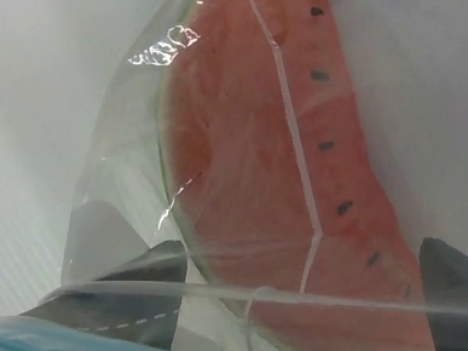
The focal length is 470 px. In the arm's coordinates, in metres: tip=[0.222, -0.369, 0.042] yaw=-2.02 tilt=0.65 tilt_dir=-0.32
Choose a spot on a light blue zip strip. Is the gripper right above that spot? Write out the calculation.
Light blue zip strip: pixel (32, 350)
Where the gripper would land: (303, 241)
Error right in the picture ≈ -0.029 m
Error up in the picture ≈ 0.015 m, after correcting for the viewing angle (in raw pixels, the point is below the landing spot)
Picture right, in the arm's axes = (cos(yaw), sin(yaw)) = (cos(-2.02), sin(-2.02)) = (-0.434, -0.901)
Picture up, in the arm's axes = (-sin(yaw), cos(yaw)) = (0.901, -0.434)
Move = error right * picture right + error up * picture up = -0.029 * (-0.434, -0.901) + 0.015 * (0.901, -0.434) = (0.026, 0.020) m
Target = tip + move = (0.222, -0.369) + (0.026, 0.020) = (0.248, -0.349) m
Length of the move = sqrt(0.026^2 + 0.020^2) = 0.033 m
Lined up (within 0.02 m)? 0.033 >= 0.02, so no
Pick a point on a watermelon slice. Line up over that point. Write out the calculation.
Watermelon slice: pixel (284, 208)
Where the gripper would land: (303, 241)
Error right in the picture ≈ -0.006 m
Error up in the picture ≈ 0.010 m
Picture right, in the arm's axes = (cos(yaw), sin(yaw)) = (cos(-2.02), sin(-2.02)) = (-0.434, -0.901)
Picture up, in the arm's axes = (-sin(yaw), cos(yaw)) = (0.901, -0.434)
Move = error right * picture right + error up * picture up = -0.006 * (-0.434, -0.901) + 0.010 * (0.901, -0.434) = (0.012, 0.001) m
Target = tip + move = (0.222, -0.369) + (0.012, 0.001) = (0.234, -0.368) m
Length of the move = sqrt(0.012^2 + 0.001^2) = 0.012 m
Lined up already (within 0.02 m)? 0.012 < 0.02, so yes
